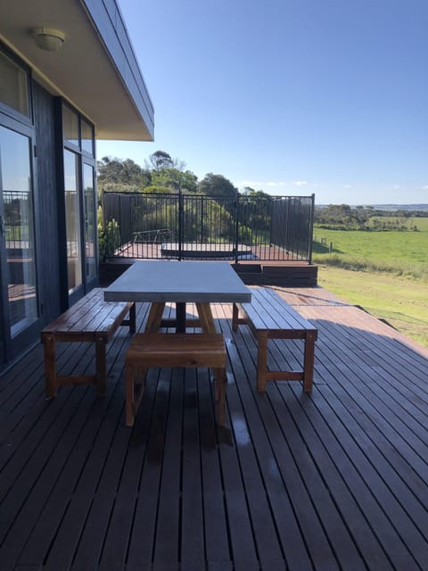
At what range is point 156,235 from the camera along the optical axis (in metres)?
10.1

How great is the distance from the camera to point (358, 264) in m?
17.4

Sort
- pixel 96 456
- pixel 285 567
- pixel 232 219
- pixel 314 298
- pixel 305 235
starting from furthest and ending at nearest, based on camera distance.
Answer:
1. pixel 232 219
2. pixel 305 235
3. pixel 314 298
4. pixel 96 456
5. pixel 285 567

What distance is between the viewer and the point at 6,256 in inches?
120

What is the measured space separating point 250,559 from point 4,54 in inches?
139

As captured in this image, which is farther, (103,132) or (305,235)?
(305,235)

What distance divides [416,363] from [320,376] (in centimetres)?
97

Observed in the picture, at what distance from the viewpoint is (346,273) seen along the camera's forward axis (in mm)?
15148

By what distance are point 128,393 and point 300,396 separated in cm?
117

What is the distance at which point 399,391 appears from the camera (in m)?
2.85

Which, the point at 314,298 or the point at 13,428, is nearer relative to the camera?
the point at 13,428

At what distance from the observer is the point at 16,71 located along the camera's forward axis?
3.30m

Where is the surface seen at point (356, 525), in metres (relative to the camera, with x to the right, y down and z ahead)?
(0.54, 0.92, 1.55)

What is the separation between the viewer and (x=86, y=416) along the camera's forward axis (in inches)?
94.3

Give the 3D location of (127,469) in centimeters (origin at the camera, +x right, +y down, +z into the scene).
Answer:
(-40, 85, 188)

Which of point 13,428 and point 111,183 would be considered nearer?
point 13,428

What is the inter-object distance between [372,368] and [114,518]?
95.6 inches

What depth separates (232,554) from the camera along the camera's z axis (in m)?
1.39

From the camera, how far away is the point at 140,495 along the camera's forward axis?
170cm

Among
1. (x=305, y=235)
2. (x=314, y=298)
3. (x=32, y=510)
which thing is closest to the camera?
(x=32, y=510)

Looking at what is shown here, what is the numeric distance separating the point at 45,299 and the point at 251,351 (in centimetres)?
212

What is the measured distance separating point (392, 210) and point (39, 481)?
1489 inches

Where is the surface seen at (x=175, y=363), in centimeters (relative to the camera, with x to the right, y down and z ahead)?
(-22, 43, 227)
